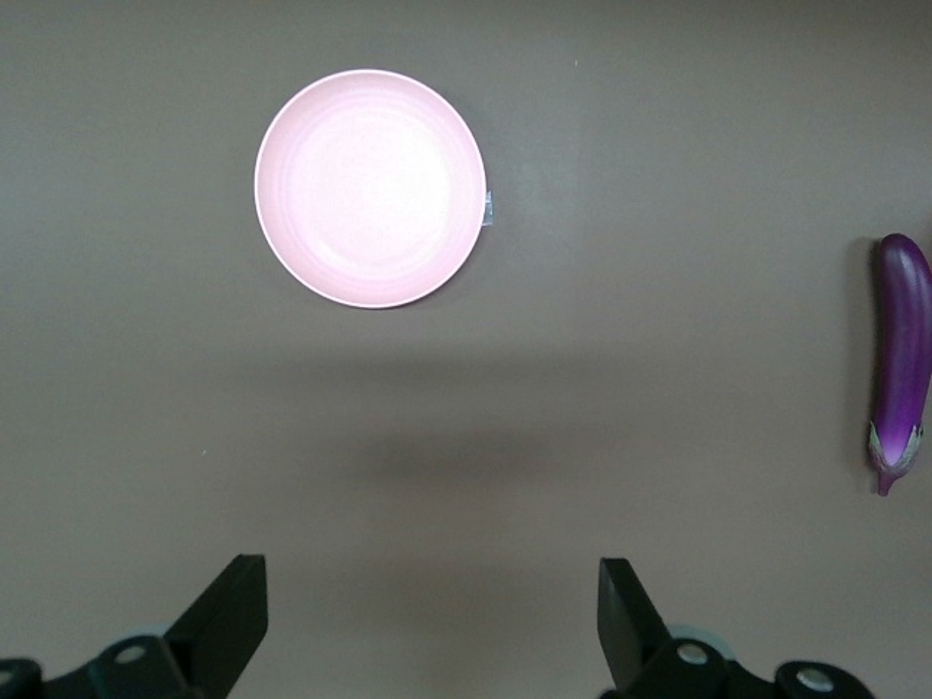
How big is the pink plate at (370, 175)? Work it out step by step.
Real size ≈ 19.8 cm
Opposite edges: (370, 70), (370, 306)
Apparent size = 306 − 70 = 236 px
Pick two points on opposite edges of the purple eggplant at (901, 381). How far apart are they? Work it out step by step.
Real size ≈ 22.5 cm
Opposite edges: (897, 479), (907, 237)
Apparent size = √((907 − 897)² + (479 − 237)²) = 242 px
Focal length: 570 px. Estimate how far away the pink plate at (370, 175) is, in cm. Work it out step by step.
Depth = focal length × real size ÷ apparent size = 570 × 19.8 ÷ 236 = 47.8 cm
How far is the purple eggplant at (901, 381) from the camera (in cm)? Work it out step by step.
Depth = focal length × real size ÷ apparent size = 570 × 22.5 ÷ 242 = 53.0 cm
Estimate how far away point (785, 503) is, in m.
0.558
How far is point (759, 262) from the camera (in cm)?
52.0
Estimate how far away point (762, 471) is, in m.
0.552
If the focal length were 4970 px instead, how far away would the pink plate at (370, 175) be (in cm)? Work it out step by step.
Depth = focal length × real size ÷ apparent size = 4970 × 19.8 ÷ 236 = 417.0 cm
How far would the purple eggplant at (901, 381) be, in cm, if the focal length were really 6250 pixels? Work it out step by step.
Depth = focal length × real size ÷ apparent size = 6250 × 22.5 ÷ 242 = 581.1 cm
